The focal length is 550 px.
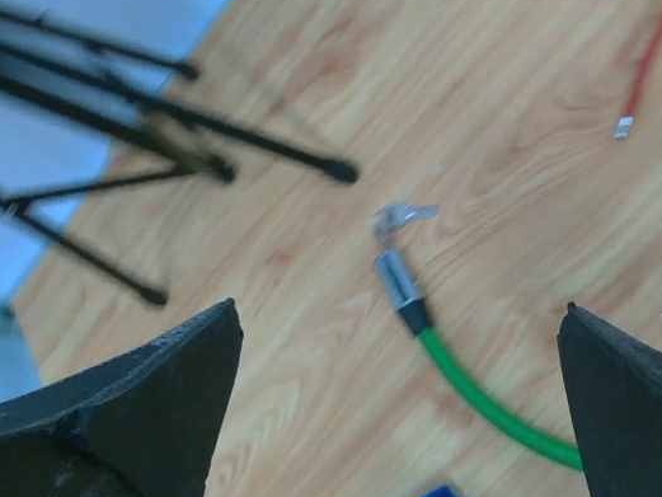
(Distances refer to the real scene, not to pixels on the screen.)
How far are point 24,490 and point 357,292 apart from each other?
0.34 metres

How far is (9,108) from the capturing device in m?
0.54

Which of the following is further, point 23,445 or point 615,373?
point 615,373

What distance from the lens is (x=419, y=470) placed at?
348mm

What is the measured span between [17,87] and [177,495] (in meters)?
0.32

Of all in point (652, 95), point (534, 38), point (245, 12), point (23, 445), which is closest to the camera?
point (23, 445)

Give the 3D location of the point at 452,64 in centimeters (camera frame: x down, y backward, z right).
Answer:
(-13.3, -38.9, 8.9)

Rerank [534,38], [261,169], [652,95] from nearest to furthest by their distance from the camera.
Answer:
[652,95]
[534,38]
[261,169]

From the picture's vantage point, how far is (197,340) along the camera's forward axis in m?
0.12

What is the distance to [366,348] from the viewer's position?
38.7 cm

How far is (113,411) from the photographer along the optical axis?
8.7 cm

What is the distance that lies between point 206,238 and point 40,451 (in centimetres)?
43.6

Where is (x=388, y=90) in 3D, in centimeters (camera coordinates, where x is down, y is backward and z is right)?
(-12.0, -41.7, 4.5)

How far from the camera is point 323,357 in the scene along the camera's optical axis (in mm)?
407

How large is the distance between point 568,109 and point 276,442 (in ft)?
1.03

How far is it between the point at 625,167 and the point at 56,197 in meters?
0.38

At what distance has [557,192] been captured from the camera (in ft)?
1.08

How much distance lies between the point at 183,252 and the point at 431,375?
26.4 centimetres

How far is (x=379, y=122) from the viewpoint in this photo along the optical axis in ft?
1.36

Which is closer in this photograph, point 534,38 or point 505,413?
point 505,413

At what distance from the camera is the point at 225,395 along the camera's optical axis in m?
0.14

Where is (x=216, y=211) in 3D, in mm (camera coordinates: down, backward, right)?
(-32, -498, -98)

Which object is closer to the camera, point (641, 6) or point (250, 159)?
point (641, 6)
